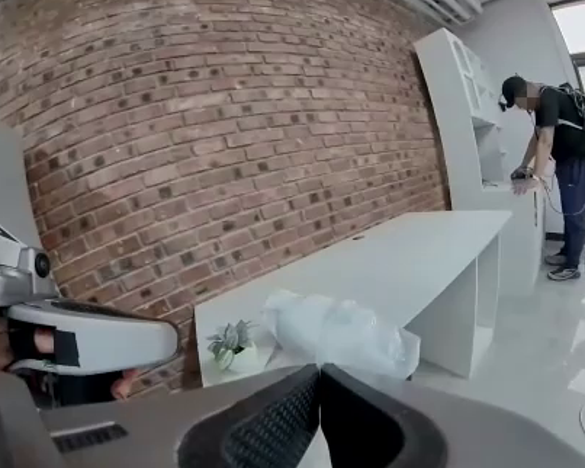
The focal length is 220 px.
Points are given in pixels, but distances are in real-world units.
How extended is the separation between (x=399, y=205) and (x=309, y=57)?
941 millimetres

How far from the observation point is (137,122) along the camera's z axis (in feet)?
2.165

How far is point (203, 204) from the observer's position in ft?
2.535

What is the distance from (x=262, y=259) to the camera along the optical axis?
2.846 feet

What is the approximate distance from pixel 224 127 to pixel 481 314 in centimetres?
156.1

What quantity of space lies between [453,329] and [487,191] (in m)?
1.028

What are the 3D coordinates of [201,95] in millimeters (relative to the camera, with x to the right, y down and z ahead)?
(-349, -521, 748)

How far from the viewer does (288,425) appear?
0.070m

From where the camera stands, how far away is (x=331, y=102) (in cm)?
99.6

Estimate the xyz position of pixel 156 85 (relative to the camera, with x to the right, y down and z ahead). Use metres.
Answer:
(-0.502, -0.543, 0.675)

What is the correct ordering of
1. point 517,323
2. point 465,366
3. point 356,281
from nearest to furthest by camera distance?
point 356,281 < point 465,366 < point 517,323

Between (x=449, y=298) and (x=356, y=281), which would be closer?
(x=356, y=281)

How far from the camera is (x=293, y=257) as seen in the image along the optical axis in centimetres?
92.9

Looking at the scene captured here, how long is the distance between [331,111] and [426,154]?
2.723 ft

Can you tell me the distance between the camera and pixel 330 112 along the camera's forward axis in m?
0.994

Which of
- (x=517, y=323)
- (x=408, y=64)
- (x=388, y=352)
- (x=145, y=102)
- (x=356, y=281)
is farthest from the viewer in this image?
(x=408, y=64)

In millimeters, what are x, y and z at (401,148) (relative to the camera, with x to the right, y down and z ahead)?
(660, -543, 1230)

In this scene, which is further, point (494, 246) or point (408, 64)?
point (408, 64)

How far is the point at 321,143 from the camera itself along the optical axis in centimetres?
97.6

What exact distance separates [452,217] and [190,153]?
1.131 metres

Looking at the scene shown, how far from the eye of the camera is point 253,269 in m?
0.853

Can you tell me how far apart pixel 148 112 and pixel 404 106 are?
1.411m

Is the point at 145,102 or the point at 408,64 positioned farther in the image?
the point at 408,64
